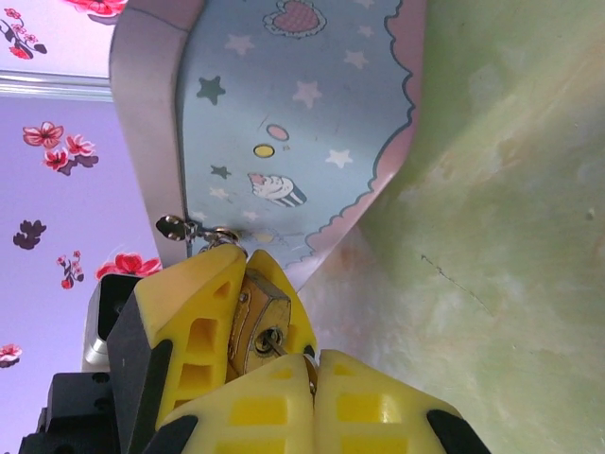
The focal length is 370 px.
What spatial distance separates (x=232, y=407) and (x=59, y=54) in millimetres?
821

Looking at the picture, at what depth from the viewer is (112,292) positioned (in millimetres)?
185

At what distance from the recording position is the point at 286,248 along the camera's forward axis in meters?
0.160

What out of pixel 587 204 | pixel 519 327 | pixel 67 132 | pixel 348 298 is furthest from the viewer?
pixel 67 132

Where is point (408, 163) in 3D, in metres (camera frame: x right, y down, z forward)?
(0.047, -0.029, 0.168)

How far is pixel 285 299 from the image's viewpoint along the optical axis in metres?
0.113

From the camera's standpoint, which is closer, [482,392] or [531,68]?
[531,68]

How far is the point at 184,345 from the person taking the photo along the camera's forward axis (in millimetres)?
108

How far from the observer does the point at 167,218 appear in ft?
0.475

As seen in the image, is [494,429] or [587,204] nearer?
[587,204]

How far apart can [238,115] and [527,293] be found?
0.098 meters

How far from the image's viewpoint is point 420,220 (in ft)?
0.526

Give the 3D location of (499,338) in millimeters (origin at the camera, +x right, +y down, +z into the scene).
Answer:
(63, 36, 119)

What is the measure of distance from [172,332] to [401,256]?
0.363ft

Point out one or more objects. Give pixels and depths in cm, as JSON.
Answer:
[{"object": "thin key", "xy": [277, 346], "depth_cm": 11.5}, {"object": "brass padlock", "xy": [260, 312], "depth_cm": 11.0}]

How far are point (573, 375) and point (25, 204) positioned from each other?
2.724ft

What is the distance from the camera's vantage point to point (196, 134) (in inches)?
4.14

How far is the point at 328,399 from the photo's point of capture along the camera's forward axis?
6.8 centimetres
